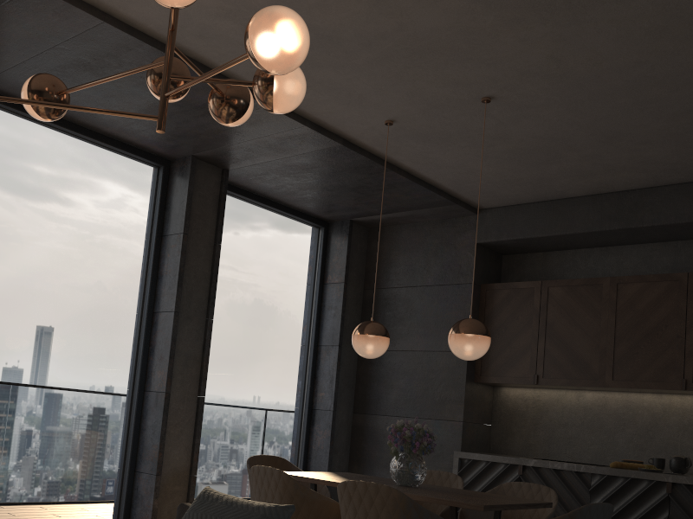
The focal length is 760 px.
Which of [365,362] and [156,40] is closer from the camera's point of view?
[156,40]

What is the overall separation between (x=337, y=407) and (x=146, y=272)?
7.44 ft

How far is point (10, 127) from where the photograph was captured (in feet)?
16.6

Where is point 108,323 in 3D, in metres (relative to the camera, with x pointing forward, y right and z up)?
(5.50, -1.73, -0.46)

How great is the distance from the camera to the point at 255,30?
223cm

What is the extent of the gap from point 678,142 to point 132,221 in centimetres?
380

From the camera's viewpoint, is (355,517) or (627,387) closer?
(355,517)

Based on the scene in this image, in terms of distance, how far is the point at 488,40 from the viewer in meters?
3.98

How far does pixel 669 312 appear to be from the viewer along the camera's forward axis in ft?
18.8

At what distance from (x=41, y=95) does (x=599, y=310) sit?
4486 millimetres

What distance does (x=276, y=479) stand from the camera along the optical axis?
12.7 feet

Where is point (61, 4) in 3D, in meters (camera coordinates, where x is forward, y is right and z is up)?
(3.84, -1.40, 1.24)

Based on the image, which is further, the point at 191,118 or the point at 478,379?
the point at 478,379

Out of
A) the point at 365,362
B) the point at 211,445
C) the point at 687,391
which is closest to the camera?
the point at 687,391

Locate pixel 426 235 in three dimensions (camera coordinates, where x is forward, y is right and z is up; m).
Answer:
(7.09, 0.73, 0.21)

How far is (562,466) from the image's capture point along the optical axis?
5.68 meters

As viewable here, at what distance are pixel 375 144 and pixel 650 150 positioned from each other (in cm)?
181

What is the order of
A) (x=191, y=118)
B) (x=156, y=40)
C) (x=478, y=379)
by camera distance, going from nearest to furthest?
1. (x=156, y=40)
2. (x=191, y=118)
3. (x=478, y=379)

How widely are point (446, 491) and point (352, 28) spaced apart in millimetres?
2524

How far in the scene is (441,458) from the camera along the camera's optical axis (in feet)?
21.2

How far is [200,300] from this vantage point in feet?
19.2

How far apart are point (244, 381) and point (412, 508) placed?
3265mm

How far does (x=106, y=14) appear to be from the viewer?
3988 mm
